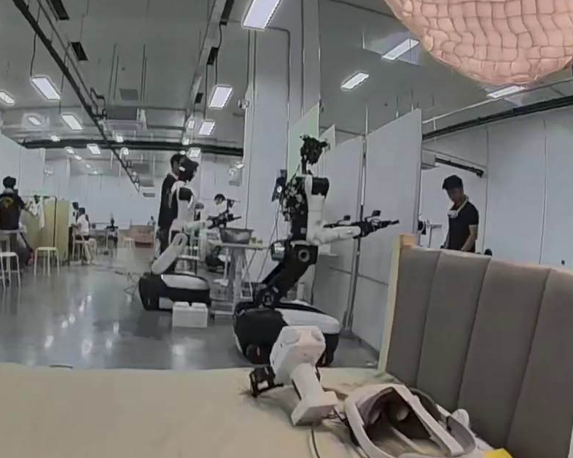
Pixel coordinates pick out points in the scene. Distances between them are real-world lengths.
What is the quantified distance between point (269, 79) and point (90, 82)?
3606mm

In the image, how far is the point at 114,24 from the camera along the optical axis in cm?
644.4

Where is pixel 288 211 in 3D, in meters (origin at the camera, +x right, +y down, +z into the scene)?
(0.015, -0.123, 2.886)

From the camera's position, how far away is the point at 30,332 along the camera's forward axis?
2.663 meters

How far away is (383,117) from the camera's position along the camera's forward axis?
783.7cm

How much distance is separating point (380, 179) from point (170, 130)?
5.264 metres

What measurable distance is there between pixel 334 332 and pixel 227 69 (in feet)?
18.933

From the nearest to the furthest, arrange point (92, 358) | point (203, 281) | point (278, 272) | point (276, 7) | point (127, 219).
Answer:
point (92, 358)
point (278, 272)
point (203, 281)
point (276, 7)
point (127, 219)

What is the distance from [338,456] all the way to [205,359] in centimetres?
210.3

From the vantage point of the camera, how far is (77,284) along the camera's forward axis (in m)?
4.788

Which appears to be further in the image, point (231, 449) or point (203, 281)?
point (203, 281)

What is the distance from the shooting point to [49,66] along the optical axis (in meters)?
6.449

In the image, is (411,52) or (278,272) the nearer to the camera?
(278,272)

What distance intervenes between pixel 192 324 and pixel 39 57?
19.756 ft

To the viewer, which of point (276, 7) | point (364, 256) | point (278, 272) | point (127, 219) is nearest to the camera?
point (278, 272)

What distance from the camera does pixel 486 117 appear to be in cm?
751.2

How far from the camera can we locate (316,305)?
176.44 inches

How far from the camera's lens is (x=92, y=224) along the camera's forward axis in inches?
253.79

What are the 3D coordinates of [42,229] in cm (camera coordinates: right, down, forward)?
(-386.1, -14.0, 588.6)

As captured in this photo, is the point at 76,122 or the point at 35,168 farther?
the point at 76,122

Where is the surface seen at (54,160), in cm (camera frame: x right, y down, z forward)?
(-394.1, -139.2, 649.1)

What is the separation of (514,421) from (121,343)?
2.647 m

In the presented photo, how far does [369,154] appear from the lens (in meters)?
3.573
